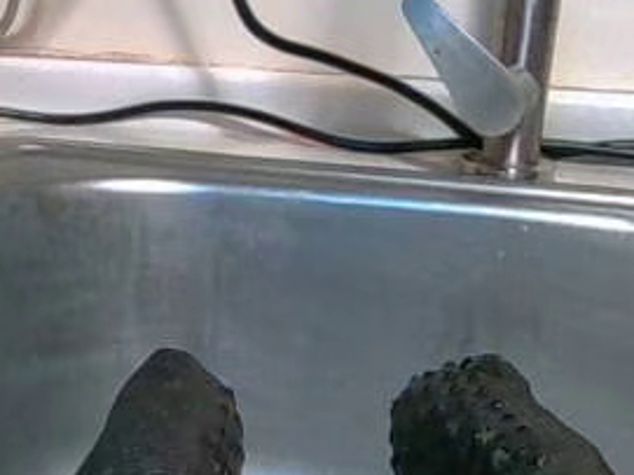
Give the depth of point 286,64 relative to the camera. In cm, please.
54.9 cm
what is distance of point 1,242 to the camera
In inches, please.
16.5 in
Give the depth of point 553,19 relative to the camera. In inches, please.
17.7 in
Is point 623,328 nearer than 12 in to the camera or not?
Nope
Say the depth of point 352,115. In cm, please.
52.6 cm
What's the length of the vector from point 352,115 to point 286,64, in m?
0.054 m
